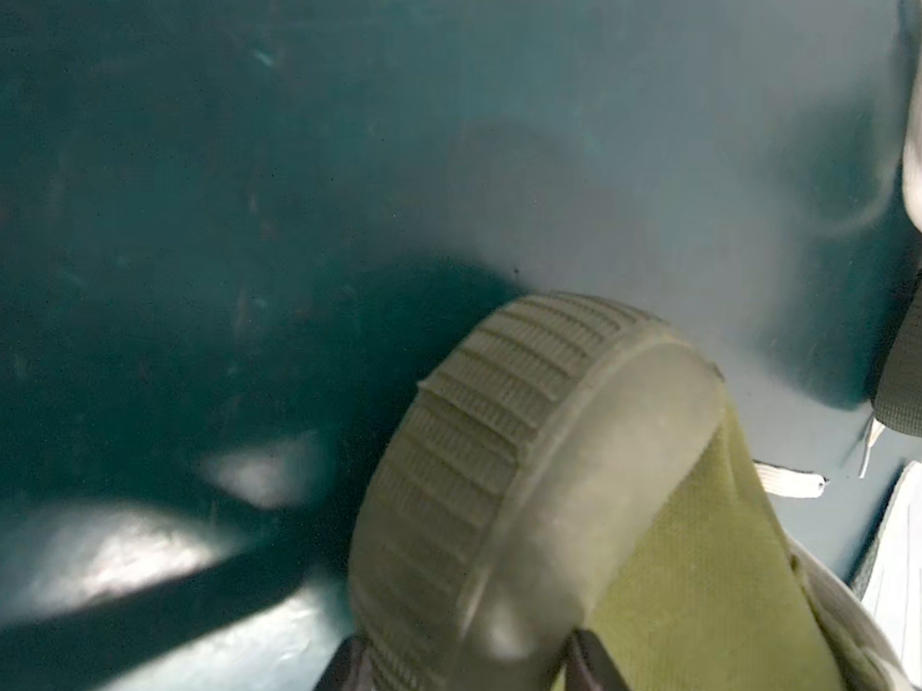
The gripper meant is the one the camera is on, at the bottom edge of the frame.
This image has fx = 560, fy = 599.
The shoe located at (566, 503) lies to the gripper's right.
